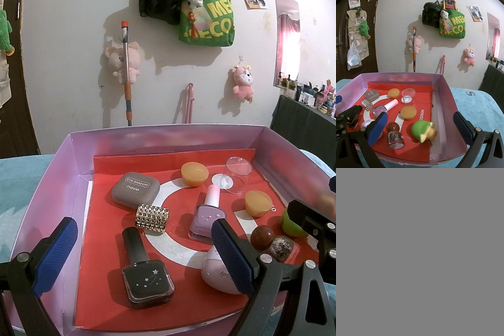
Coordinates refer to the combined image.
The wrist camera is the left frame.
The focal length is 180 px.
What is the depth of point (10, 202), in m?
0.204
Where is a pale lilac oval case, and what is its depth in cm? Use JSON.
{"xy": [218, 272], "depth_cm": 11.2}
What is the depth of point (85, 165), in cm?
24.2
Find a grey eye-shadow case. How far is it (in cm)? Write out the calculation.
Pixel: (135, 190)
Edge pixels: (116, 183), (155, 197)
Apparent size = sqrt((155 - 116)**2 + (197 - 183)**2) = 41 px
Actual size ~ 4.8 cm
Depth = focal length * actual size / apparent size = 180 * 4.8 / 41 = 21.1 cm
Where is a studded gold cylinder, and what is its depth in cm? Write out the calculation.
Pixel: (152, 219)
Edge pixels: (135, 215), (166, 221)
Apparent size = sqrt((166 - 135)**2 + (221 - 215)**2) = 32 px
Actual size ~ 3.0 cm
Depth = focal length * actual size / apparent size = 180 * 3.0 / 32 = 16.9 cm
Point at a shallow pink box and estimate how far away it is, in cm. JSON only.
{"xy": [48, 194], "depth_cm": 14.4}
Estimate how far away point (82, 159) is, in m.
0.236
